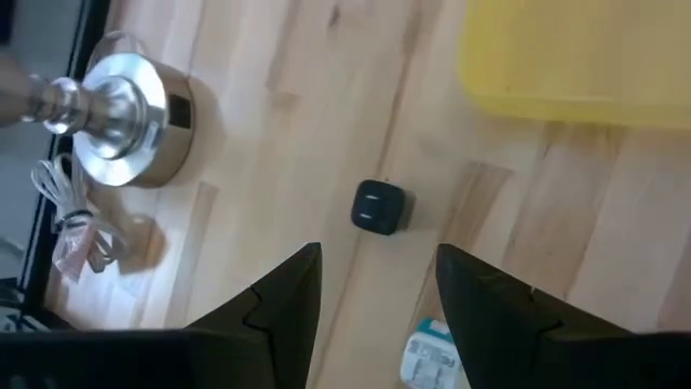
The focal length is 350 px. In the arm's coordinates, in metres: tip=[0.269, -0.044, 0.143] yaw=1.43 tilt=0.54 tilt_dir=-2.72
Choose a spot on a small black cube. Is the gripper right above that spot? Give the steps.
Small black cube: at (380, 208)
Spot straight below the gripper: (427, 244)
Error right in the image ≈ -0.025 m
Error up in the image ≈ 0.024 m
Image right, in the arm's axes = (cos(yaw), sin(yaw)) = (cos(1.43), sin(1.43)) = (0.140, 0.990)
Image up, in the arm's axes = (-sin(yaw), cos(yaw)) = (-0.990, 0.140)
Move = error right × image right + error up × image up = -0.025 × (0.140, 0.990) + 0.024 × (-0.990, 0.140) = (-0.027, -0.021) m
Goal = tip + move = (0.269, -0.044) + (-0.027, -0.021) = (0.242, -0.065) m
Length of the move = √((-0.027)² + (-0.021)²) = 0.034 m
Lined up (within 0.02 m)? 0.034 ≥ 0.02, so no
